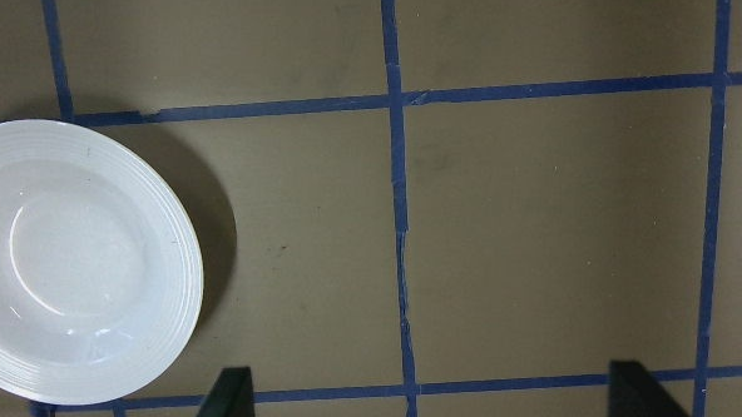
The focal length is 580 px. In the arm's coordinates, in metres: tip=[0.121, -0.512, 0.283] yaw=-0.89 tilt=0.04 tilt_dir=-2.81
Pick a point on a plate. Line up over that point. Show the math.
Plate: pixel (93, 263)
Spot straight below the gripper: (404, 187)
Error right in the image ≈ -0.246 m
Error up in the image ≈ -0.056 m
Image right, in the arm's axes = (cos(yaw), sin(yaw)) = (cos(-0.89), sin(-0.89)) = (0.629, -0.777)
Image up, in the arm's axes = (-sin(yaw), cos(yaw)) = (0.777, 0.629)
Move = error right * image right + error up * image up = -0.246 * (0.629, -0.777) + (-0.056) * (0.777, 0.629) = (-0.198, 0.156) m
New position = tip + move = (0.121, -0.512) + (-0.198, 0.156) = (-0.077, -0.356) m
Distance to move = sqrt((-0.198)^2 + 0.156^2) = 0.252 m
Lined up before moving (within 0.02 m)? 0.252 >= 0.02, so no
